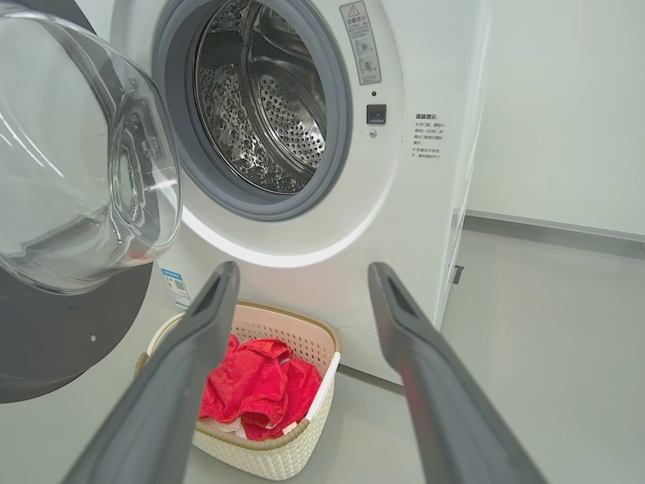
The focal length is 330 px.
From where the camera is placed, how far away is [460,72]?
30.8 centimetres

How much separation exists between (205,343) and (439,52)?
32.8 cm

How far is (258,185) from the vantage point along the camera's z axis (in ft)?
1.764

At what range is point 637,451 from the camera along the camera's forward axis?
1.614 feet

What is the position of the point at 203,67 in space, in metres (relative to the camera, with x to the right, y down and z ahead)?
(-0.182, -0.266, 0.486)

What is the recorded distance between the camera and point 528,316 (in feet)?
2.408

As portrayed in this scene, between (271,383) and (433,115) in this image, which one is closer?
(433,115)

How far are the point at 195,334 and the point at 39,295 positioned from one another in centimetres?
27.8

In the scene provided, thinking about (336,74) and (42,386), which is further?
(336,74)

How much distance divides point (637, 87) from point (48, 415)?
4.410 feet

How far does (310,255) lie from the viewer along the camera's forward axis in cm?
51.4

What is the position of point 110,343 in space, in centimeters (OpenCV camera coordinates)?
(-22.7, 10.8, 33.2)

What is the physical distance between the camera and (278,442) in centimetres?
36.9

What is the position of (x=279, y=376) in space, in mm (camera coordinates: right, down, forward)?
(-67, 205, 501)

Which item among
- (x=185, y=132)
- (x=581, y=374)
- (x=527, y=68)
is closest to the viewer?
(x=185, y=132)

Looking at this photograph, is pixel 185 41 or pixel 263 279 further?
pixel 263 279

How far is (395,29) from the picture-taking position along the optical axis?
0.309 m

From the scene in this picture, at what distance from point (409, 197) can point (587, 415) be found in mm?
477

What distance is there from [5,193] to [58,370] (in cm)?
15.8

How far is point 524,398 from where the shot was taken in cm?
57.4

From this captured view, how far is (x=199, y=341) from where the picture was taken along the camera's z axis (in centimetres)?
7.3

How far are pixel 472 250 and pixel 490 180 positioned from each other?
19.5 centimetres

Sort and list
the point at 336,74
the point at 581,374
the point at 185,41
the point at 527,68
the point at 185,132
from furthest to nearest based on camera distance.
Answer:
the point at 527,68, the point at 581,374, the point at 185,132, the point at 185,41, the point at 336,74
